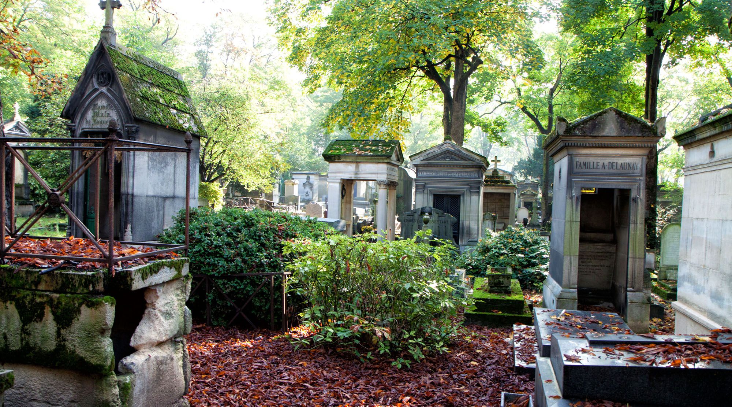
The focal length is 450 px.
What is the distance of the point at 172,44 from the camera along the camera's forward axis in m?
36.1

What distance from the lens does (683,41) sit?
15.7 m

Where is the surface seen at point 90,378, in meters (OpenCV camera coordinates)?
(-1.83, 1.17, 3.03)

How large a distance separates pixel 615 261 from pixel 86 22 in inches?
1153

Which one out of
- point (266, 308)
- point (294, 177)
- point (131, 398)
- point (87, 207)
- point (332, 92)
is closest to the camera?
point (131, 398)

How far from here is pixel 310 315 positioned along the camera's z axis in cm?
525

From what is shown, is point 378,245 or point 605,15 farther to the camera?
point 605,15

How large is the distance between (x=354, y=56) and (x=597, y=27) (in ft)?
31.9

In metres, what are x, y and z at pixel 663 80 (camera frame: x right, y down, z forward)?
(23.03, -9.48, 35.12)

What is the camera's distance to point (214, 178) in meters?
21.6

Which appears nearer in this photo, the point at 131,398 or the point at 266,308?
the point at 131,398

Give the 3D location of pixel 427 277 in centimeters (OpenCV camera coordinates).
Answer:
(73, 88, 541)

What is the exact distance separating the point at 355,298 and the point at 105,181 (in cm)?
597

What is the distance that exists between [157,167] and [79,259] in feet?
18.1

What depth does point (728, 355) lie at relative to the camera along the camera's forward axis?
9.64 feet

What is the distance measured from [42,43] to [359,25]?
62.8 feet

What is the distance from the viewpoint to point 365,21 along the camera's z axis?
1477 centimetres

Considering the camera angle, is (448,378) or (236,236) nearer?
(448,378)

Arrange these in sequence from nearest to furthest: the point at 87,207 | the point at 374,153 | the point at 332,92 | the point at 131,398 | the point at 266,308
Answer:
the point at 131,398 → the point at 266,308 → the point at 87,207 → the point at 374,153 → the point at 332,92

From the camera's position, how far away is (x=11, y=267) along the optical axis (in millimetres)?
3076

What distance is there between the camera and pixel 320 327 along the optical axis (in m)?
5.21

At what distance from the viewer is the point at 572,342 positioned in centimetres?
337

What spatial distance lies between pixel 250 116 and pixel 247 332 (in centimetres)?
1613
